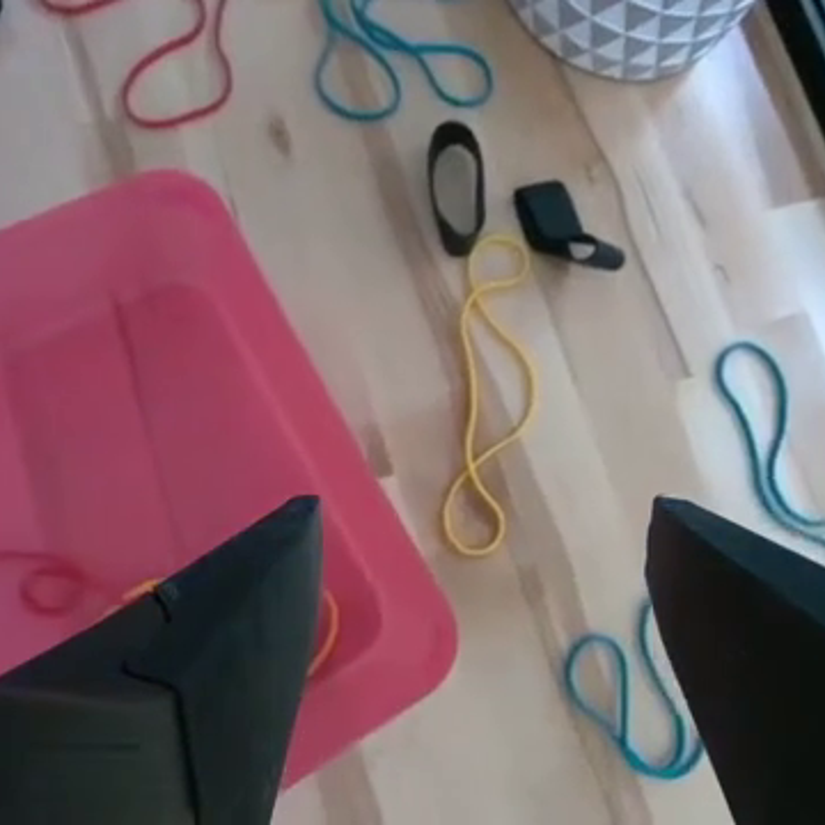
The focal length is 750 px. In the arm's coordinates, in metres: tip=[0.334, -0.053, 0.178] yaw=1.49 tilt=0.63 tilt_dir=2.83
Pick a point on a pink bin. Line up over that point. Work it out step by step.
Pink bin: at (53, 397)
Spot straight below the gripper: (376, 577)
Gap right in the image ≈ -0.124 m
Gap up in the image ≈ 0.064 m
Image right, in the arm's axes = (cos(yaw), sin(yaw)) = (cos(1.49), sin(1.49)) = (0.081, 0.997)
Image up, in the arm's axes = (-sin(yaw), cos(yaw)) = (-0.997, 0.081)
Move = gap right × image right + gap up × image up = -0.124 × (0.081, 0.997) + 0.064 × (-0.997, 0.081) = (-0.074, -0.118) m
Goal = tip + move = (0.334, -0.053) + (-0.074, -0.118) = (0.260, -0.171) m
Distance to move = √((-0.074)² + (-0.118)²) = 0.139 m
Already lined up (within 0.02 m)? 0.139 ≥ 0.02, so no
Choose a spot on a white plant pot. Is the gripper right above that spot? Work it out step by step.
White plant pot: at (624, 37)
Spot straight below the gripper: (376, 577)
Gap right in the image ≈ 0.104 m
Gap up in the image ≈ 0.236 m
Image right, in the arm's axes = (cos(yaw), sin(yaw)) = (cos(1.49), sin(1.49)) = (0.081, 0.997)
Image up, in the arm's axes = (-sin(yaw), cos(yaw)) = (-0.997, 0.081)
Move = gap right × image right + gap up × image up = 0.104 × (0.081, 0.997) + 0.236 × (-0.997, 0.081) = (-0.227, 0.123) m
Goal = tip + move = (0.334, -0.053) + (-0.227, 0.123) = (0.107, 0.070) m
Distance to move = √((-0.227)² + 0.123²) = 0.258 m
Lined up (within 0.02 m)? 0.258 ≥ 0.02, so no
